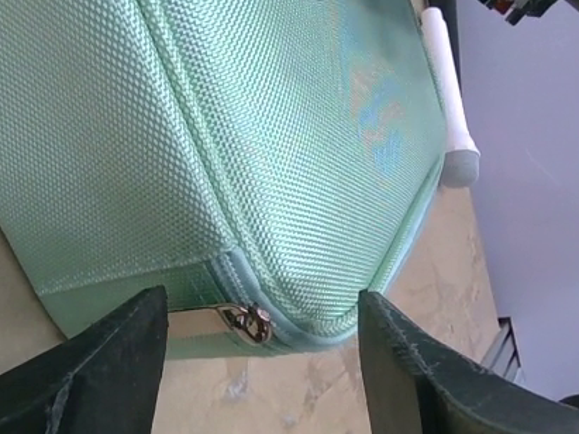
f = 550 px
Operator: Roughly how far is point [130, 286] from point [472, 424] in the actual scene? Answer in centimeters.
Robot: Estimated: 11.8 centimeters.
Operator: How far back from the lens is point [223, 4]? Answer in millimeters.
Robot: I'd say 144 millimeters.
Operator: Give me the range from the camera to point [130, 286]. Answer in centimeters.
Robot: 16.0 centimeters, roughly.
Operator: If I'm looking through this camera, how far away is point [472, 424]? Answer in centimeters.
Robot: Close to 6.3 centimeters.
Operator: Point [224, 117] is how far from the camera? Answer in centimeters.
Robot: About 14.0 centimeters.
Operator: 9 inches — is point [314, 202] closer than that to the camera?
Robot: Yes
